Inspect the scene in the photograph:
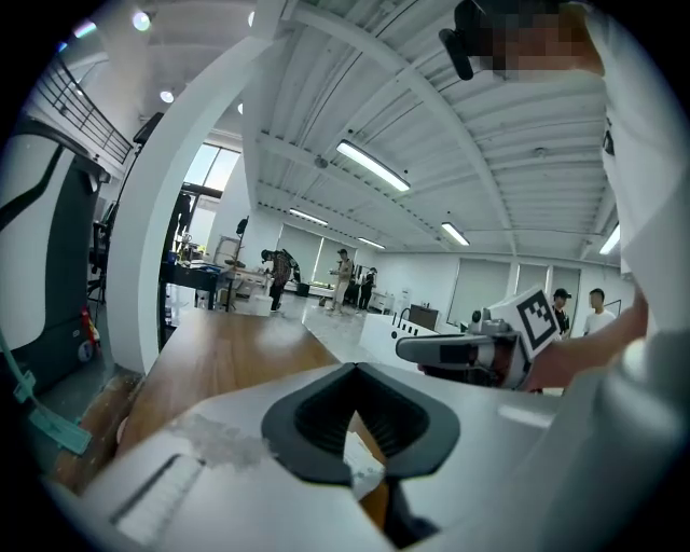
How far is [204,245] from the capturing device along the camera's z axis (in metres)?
4.473

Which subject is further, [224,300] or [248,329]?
[224,300]

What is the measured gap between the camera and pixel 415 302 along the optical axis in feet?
15.904

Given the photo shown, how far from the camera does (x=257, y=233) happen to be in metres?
4.855

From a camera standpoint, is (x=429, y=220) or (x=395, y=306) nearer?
(x=429, y=220)

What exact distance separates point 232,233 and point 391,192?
4931 millimetres

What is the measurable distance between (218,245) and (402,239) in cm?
604.3

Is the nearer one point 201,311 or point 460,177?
point 201,311

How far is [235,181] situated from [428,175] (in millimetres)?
5759

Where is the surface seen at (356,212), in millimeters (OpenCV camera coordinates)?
(188, -1769, 4134)

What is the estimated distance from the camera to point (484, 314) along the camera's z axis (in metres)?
0.177

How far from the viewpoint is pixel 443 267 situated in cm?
446.4

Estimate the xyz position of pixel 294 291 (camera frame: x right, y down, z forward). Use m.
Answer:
(-1.898, 0.424, 5.525)

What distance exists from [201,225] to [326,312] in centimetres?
528.8

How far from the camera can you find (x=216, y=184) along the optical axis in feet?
14.161

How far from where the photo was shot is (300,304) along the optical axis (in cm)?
433.3

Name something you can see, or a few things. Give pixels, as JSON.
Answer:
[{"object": "pack", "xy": [361, 458]}]

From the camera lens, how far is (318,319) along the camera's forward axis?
350.4 cm
